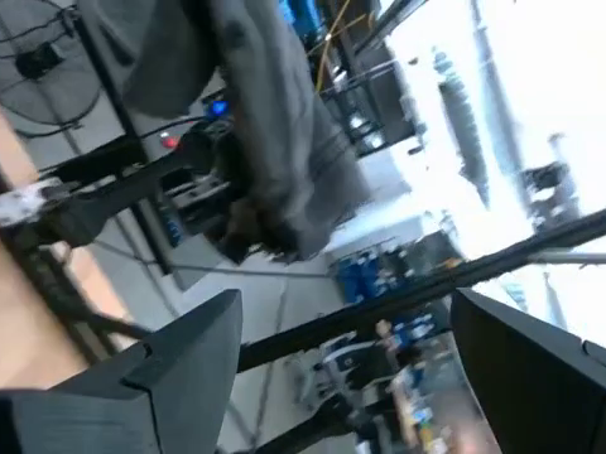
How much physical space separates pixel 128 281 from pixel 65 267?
1703 mm

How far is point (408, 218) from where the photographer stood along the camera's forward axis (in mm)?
5334

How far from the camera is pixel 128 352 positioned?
70mm

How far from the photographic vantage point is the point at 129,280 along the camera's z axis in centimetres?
238.0

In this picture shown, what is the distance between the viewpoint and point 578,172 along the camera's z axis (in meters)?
3.181

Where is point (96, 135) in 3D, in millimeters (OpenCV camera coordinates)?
(-1276, -566, 2536)

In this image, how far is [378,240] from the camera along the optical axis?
5491 millimetres

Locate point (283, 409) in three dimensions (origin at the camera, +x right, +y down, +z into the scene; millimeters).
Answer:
(-175, 1649, 3669)

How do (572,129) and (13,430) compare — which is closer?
(13,430)

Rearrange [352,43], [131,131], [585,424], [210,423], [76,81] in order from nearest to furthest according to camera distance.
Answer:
1. [585,424]
2. [210,423]
3. [131,131]
4. [76,81]
5. [352,43]

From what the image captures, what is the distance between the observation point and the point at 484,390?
8.9 cm

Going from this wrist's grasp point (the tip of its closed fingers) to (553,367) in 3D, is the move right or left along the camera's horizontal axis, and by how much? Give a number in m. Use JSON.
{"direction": "right", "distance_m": 0.031}

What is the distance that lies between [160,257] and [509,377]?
1.032 meters

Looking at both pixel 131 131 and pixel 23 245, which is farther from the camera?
pixel 131 131

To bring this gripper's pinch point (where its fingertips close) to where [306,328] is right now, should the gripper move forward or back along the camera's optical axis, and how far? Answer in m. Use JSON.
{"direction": "forward", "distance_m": 0.632}

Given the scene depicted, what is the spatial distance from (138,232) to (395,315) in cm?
67.7

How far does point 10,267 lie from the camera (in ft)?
2.239

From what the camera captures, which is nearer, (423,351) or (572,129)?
(572,129)

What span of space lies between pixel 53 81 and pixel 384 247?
436.5 centimetres

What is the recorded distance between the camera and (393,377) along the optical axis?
4055 millimetres

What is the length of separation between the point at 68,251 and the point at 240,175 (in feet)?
2.030

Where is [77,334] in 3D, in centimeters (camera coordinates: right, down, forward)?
(-41.3, 19.8, 74.7)

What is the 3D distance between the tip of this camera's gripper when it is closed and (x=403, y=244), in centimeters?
546.0

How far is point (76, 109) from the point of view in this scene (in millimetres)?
1985

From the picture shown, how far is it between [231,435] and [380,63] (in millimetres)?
4123

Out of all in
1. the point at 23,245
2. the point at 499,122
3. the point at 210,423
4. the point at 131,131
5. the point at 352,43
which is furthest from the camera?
the point at 352,43

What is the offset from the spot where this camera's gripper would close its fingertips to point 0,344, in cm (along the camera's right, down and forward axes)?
(-46.8, 15.8, 50.5)
